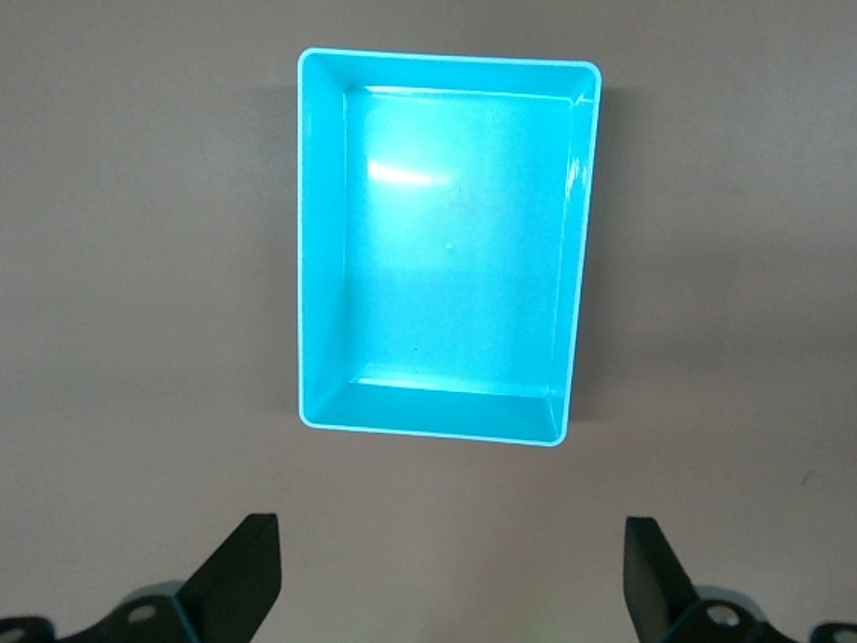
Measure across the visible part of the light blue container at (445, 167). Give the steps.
Real span: about 32.5 cm
Edges: (432, 434), (450, 56)
Apparent span = sqrt((450 - 432)^2 + (434 - 56)^2) = 378 px
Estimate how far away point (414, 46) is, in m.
0.55
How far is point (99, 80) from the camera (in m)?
0.56
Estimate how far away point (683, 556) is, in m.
0.65
